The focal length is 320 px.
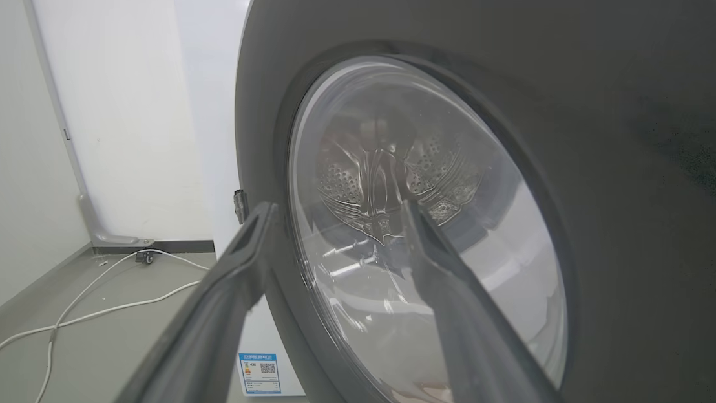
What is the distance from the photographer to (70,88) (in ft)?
2.943

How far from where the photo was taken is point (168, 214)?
3.604 feet

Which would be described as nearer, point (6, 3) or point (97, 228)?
point (6, 3)

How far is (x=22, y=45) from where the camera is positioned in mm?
781

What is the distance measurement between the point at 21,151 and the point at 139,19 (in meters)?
0.495

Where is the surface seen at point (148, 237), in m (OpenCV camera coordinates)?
(-0.768, 0.131, 1.133)

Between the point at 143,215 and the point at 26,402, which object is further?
the point at 143,215

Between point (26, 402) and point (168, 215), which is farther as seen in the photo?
point (168, 215)

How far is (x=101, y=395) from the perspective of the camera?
651 millimetres

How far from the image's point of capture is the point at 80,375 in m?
0.694

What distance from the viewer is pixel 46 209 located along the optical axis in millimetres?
895

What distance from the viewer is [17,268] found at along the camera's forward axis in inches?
31.48

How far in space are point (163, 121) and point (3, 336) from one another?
723 millimetres

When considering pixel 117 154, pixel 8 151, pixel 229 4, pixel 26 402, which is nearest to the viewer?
pixel 229 4

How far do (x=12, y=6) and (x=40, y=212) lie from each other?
0.570 meters

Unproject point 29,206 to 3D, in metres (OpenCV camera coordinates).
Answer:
(-0.937, 0.015, 0.836)

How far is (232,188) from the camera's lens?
0.446m

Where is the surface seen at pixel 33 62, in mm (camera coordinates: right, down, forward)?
(-932, -399, 821)

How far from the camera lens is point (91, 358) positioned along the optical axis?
29.00 inches

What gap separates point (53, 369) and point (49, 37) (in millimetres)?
906

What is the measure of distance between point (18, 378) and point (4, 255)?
1.050 feet

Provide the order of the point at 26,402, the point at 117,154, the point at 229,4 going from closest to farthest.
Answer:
the point at 229,4
the point at 26,402
the point at 117,154

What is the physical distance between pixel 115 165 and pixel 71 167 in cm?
13.7
